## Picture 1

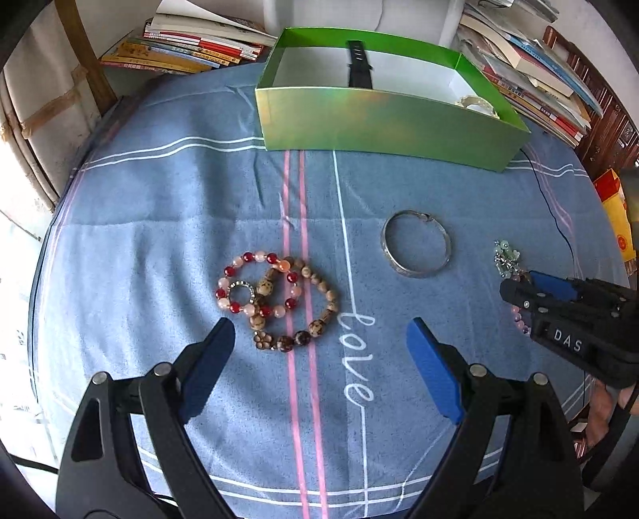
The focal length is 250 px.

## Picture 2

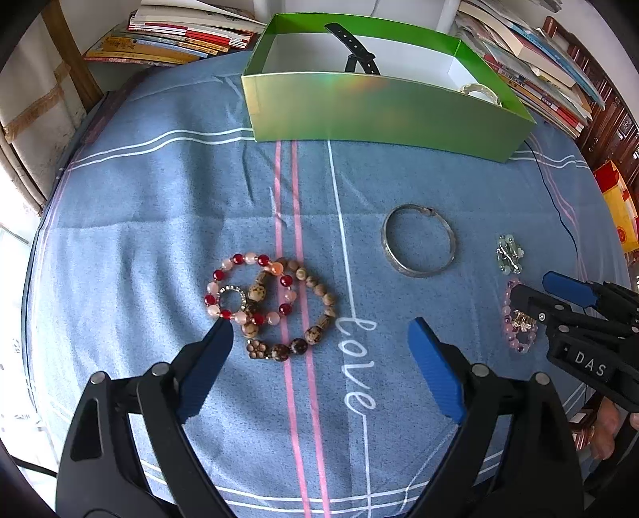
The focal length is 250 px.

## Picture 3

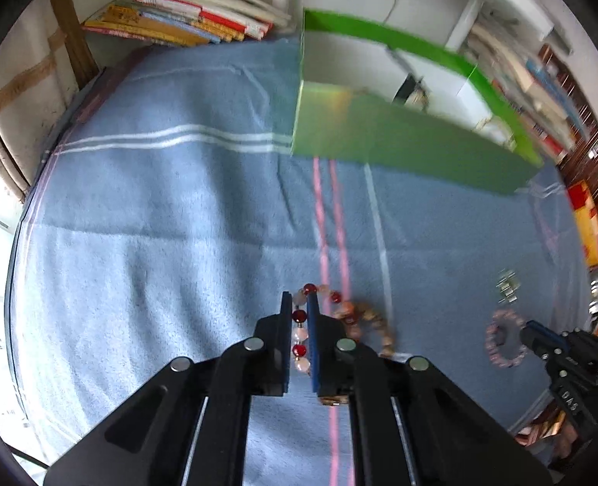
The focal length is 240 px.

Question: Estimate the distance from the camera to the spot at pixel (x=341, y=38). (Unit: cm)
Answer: 22.0 centimetres.

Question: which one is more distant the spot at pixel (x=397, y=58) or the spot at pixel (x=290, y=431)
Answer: The spot at pixel (x=397, y=58).

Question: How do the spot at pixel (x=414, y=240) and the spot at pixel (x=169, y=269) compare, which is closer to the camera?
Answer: The spot at pixel (x=169, y=269).

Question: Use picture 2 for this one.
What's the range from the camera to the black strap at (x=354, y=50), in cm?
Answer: 14.6 centimetres.

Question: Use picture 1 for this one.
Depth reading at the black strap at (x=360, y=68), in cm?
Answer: 16.8 centimetres.

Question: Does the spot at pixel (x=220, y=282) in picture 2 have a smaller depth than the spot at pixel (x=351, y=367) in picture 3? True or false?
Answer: False.

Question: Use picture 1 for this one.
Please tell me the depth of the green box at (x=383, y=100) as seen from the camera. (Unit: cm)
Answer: 16.4 centimetres.

